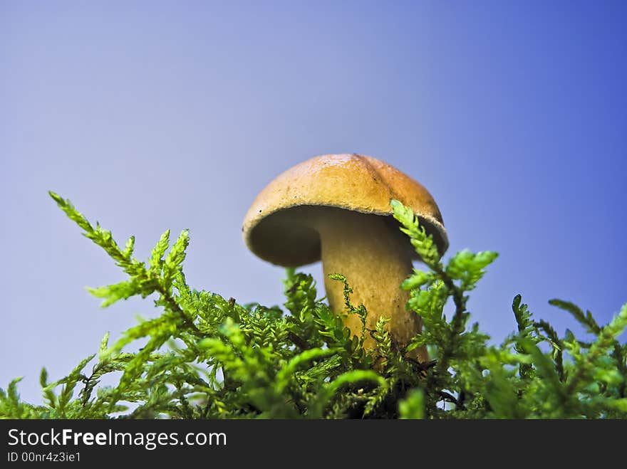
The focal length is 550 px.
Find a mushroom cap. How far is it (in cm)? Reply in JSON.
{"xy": [327, 195], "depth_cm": 7.7}
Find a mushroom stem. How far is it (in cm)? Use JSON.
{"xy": [370, 274], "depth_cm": 8.7}
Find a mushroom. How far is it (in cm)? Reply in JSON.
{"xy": [346, 234], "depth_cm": 8.9}
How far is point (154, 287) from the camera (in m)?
0.06
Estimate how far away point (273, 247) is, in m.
0.11
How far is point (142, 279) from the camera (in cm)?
5.8
